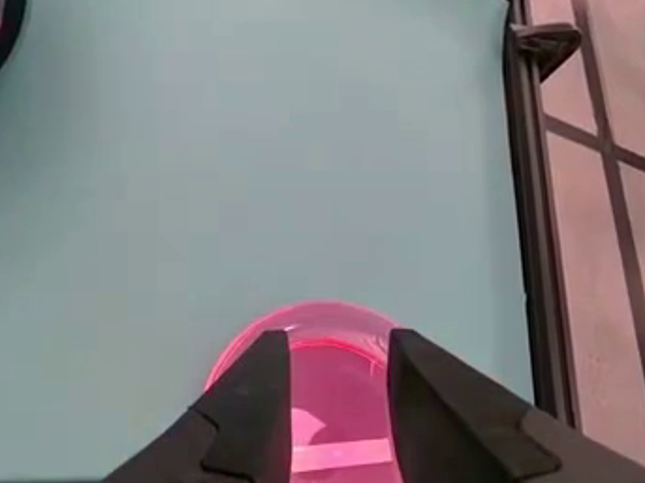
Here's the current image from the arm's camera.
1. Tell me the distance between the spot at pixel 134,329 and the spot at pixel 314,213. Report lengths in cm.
About 13.5 centimeters apart.
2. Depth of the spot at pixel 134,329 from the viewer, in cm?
Close to 30.1 centimeters.
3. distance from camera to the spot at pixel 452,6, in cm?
Its depth is about 54.4 centimeters.
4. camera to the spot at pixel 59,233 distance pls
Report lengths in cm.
I'd say 30.4 centimeters.
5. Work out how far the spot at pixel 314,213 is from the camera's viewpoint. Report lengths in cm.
38.2 centimeters, roughly.
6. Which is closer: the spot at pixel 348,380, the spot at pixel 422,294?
The closer one is the spot at pixel 348,380.
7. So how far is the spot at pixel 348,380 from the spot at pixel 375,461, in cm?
It's about 4.4 centimeters.
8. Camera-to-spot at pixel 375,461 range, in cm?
About 32.2 centimeters from the camera.
